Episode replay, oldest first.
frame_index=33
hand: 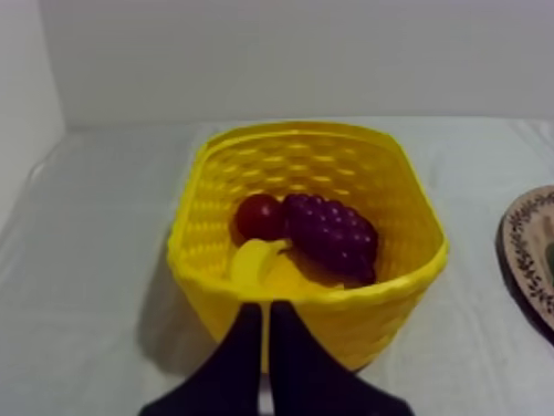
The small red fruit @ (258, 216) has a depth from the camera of 40.6 cm.
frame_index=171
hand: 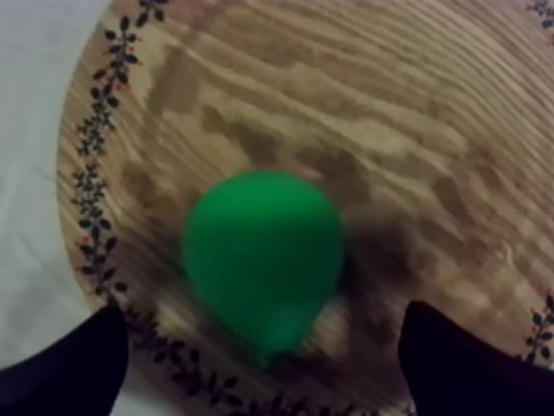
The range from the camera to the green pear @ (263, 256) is 19.0 cm.
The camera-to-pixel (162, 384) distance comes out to 23.3 cm.
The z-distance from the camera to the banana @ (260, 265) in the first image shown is 37.1 cm.
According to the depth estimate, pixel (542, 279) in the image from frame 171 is 20.3 cm from the camera.
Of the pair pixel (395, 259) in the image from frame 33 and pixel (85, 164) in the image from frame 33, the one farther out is pixel (85, 164) in the image from frame 33.
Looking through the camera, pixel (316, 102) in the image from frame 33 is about 68.3 cm away.
